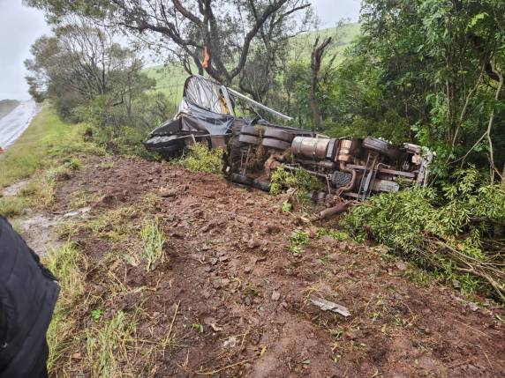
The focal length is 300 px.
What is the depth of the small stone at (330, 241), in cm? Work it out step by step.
Opposite edges: (322, 236), (337, 245)
Real size ≈ 23.8 cm
Apparent size = √((337 − 322)² + (245 − 236)²) = 17 px
Depth = focal length × real size / apparent size = 300 × 23.8 / 17 = 420.0 cm
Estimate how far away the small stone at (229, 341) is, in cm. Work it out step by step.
Opposite edges: (223, 341), (237, 341)
Real size ≈ 11.5 cm
Apparent size = 237 − 223 = 14 px
Depth = focal length × real size / apparent size = 300 × 11.5 / 14 = 246.4 cm
